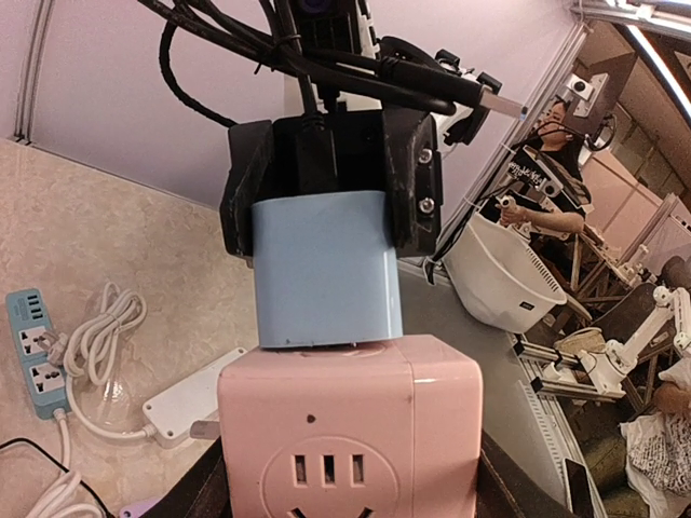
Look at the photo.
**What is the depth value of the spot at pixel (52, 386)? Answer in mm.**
It's 288 mm away.

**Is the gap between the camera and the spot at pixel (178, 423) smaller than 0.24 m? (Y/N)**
N.

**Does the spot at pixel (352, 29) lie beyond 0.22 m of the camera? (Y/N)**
N.

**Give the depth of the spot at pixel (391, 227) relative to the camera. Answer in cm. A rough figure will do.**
10 cm from the camera.

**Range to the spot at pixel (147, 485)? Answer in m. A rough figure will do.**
Maybe 0.30 m.

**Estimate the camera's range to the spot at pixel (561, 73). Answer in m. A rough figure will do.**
The camera is 0.66 m from the spot at pixel (561, 73).

